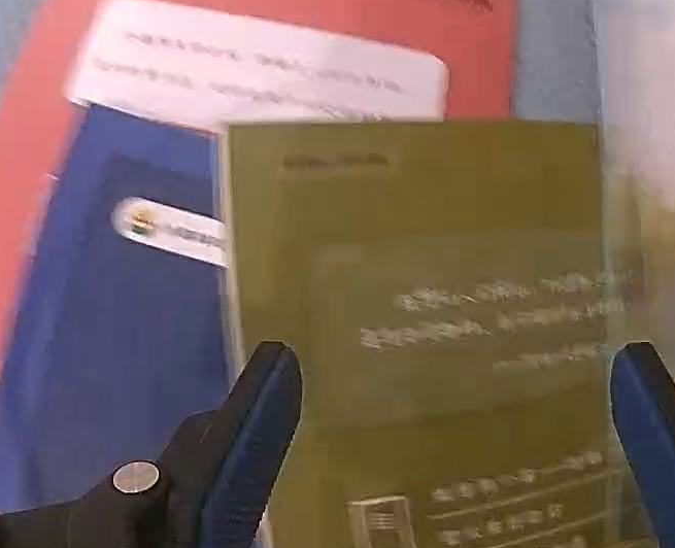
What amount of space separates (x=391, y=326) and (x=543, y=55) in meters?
0.12

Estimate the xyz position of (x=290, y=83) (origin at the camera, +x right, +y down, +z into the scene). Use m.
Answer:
(-0.016, -0.058, 0.191)

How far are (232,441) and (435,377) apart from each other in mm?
90

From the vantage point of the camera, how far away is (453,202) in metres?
0.18

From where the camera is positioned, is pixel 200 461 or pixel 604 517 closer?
pixel 200 461

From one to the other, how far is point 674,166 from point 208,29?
169 millimetres

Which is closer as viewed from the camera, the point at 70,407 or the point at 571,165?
the point at 70,407

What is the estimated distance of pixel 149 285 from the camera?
168mm

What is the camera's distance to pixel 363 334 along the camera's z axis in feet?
0.56

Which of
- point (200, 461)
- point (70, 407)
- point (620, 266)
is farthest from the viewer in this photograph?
point (620, 266)

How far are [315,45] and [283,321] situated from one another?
89 mm

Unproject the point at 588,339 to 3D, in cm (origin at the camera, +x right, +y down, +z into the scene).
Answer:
(7.4, 2.1, 18.0)

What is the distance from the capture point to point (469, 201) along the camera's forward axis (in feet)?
0.60

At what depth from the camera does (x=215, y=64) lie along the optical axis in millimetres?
190

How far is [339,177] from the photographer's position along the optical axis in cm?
18.0

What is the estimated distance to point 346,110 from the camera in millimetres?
191

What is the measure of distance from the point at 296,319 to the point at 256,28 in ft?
0.31

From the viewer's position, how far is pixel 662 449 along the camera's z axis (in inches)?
3.20

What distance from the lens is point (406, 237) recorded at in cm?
17.9

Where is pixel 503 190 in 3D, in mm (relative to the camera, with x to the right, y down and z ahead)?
(50, -25, 187)

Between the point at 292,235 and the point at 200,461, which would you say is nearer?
the point at 200,461

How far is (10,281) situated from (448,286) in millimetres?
127

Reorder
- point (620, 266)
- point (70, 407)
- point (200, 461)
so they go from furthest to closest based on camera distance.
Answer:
point (620, 266) → point (70, 407) → point (200, 461)
